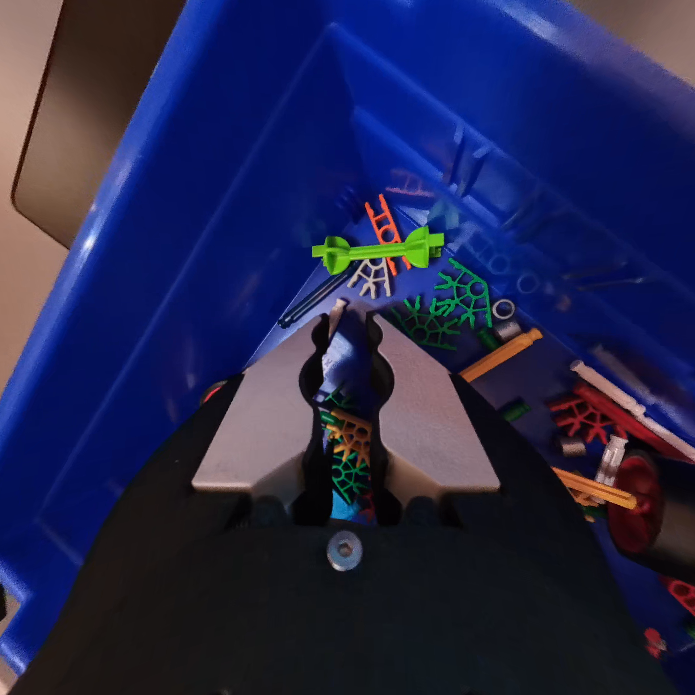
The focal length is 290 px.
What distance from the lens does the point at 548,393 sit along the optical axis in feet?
0.459

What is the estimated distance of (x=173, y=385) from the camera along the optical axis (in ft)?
0.425

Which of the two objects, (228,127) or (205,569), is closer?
(205,569)

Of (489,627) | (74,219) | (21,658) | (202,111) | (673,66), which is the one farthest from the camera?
(74,219)

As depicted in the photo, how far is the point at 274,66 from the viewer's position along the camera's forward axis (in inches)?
2.67

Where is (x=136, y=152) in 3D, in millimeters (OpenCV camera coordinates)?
(-43, -40, 60)

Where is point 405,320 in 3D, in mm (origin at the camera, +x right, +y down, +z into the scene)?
(29, -13, 145)

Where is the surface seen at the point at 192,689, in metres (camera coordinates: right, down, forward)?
(-0.019, 0.043, 0.036)

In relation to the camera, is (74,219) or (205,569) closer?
(205,569)

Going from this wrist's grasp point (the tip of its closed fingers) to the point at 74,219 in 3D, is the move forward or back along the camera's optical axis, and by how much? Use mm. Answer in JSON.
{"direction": "forward", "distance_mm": 38}

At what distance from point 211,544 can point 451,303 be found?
126 millimetres

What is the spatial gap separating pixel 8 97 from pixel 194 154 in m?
0.246

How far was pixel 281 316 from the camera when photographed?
165 millimetres

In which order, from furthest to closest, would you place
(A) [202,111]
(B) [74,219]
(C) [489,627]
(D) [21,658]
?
(B) [74,219]
(D) [21,658]
(A) [202,111]
(C) [489,627]

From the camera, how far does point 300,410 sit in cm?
8.1

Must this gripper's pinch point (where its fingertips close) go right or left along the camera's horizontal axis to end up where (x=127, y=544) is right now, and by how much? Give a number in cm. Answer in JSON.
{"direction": "left", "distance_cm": 4.0}

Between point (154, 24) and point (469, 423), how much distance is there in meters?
0.253

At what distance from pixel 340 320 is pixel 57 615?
0.158 meters

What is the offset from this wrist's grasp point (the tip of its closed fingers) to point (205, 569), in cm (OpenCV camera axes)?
(-2.3, 5.1, -10.5)

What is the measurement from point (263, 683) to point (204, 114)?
100 mm

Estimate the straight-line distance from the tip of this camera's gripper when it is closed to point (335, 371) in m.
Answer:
0.031

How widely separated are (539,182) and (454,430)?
0.061 m

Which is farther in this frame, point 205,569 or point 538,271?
point 538,271

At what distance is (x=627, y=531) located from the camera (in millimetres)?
116

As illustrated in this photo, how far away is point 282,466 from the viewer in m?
0.066

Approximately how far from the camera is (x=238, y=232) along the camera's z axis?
0.097 meters

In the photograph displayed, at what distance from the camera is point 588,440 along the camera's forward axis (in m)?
0.134
